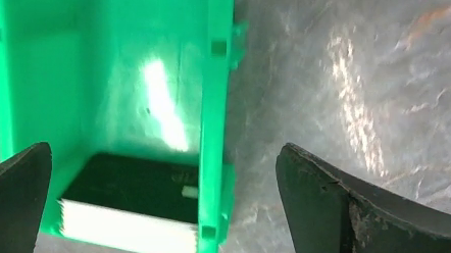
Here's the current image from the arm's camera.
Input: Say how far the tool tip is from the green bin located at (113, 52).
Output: 0.135 m
